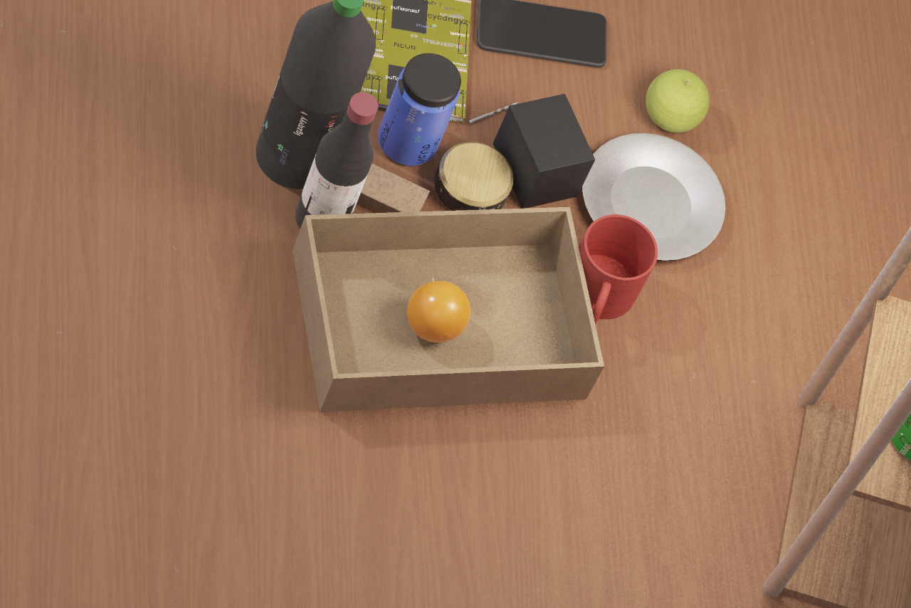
camera range to the box at pixel 391,193 = 3.75 m
spatial distance the bottle at pixel 340,163 to the mug at pixel 616,263 = 0.37 m
the point at 685,228 ↔ the jar at pixel 419,109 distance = 0.35 m
distance camera to the jar at pixel 419,109 = 3.70 m
the point at 504,401 depth (from camera) = 3.67 m
measured depth of the point at 739,180 = 3.89 m
the mug at pixel 616,263 camera depth = 3.79 m
the bottle at pixel 340,163 observed depth = 3.60 m
